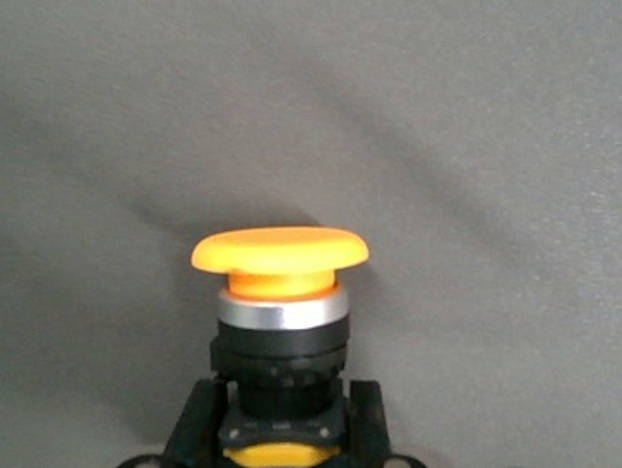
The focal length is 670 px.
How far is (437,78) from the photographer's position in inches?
6.61

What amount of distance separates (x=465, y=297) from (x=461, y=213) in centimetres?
2.2

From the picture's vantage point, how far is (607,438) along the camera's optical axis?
0.184 meters

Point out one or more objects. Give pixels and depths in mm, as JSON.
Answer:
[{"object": "yellow button", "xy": [278, 314], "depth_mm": 140}]

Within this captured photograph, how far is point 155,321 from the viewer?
0.576 feet

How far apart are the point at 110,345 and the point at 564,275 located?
12.1 centimetres

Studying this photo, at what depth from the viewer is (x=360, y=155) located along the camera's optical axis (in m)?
0.170

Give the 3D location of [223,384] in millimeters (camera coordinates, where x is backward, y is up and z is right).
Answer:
(-161, -36, -21)

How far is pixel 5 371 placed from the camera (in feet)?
0.581

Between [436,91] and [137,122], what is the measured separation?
0.251ft

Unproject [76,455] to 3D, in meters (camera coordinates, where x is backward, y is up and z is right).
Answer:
(-0.181, -0.059, -0.063)

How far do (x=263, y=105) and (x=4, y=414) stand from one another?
0.350 ft

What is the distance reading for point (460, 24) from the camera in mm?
166

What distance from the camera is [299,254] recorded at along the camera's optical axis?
14.1cm

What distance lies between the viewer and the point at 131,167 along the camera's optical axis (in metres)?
0.169
